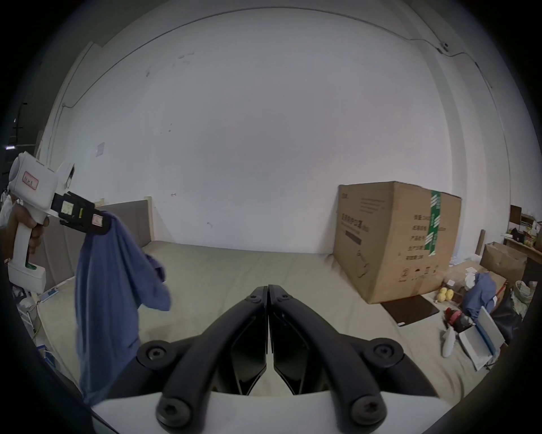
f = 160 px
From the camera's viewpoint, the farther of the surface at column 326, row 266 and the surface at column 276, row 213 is the surface at column 276, row 213.
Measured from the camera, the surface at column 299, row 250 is 44 in away.
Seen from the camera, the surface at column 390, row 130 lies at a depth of 36 in.
